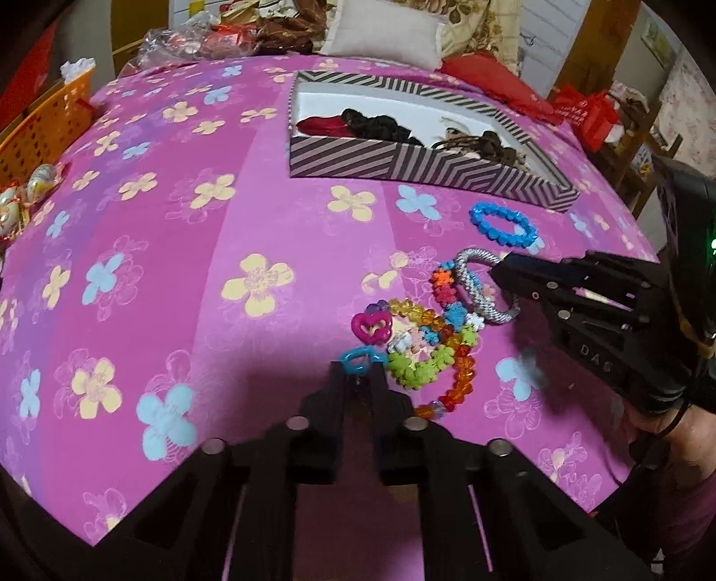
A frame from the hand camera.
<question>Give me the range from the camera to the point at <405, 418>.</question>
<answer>0.083 meters</answer>
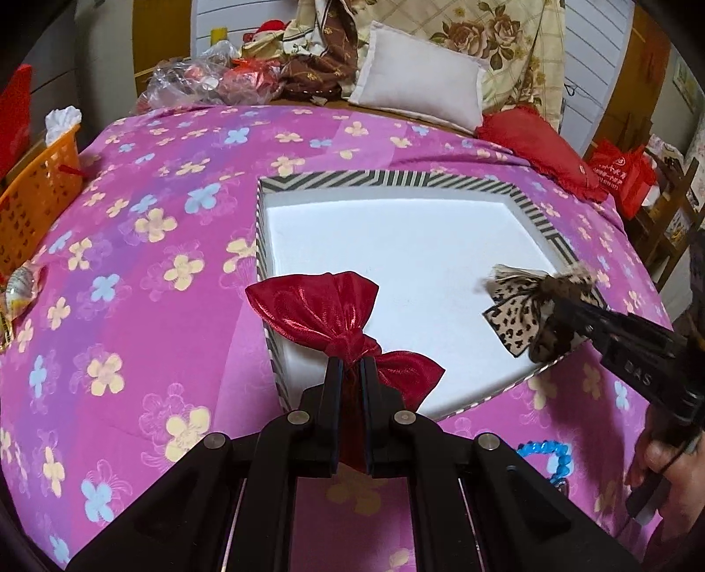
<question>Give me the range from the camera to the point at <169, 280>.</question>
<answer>0.187 meters</answer>
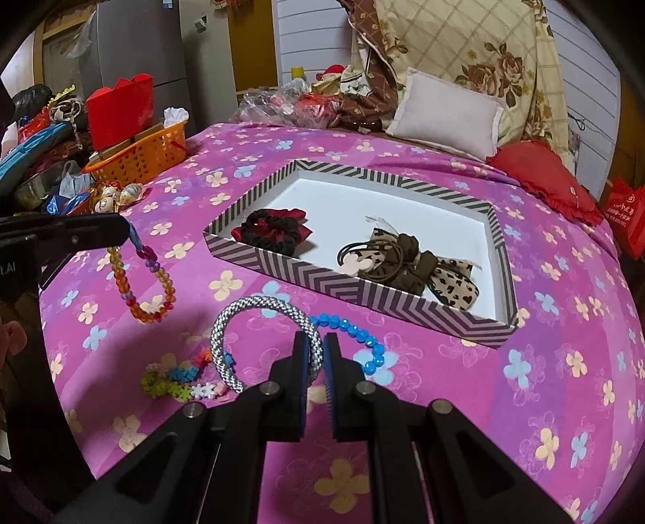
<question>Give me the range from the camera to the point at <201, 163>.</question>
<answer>0.535 meters</answer>
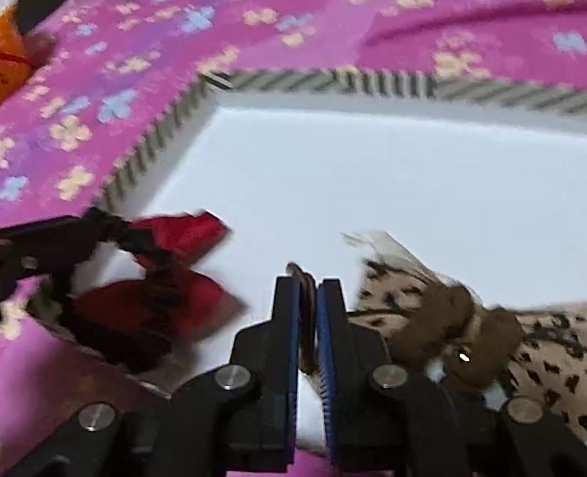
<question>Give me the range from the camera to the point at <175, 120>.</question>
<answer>0.301 meters</answer>
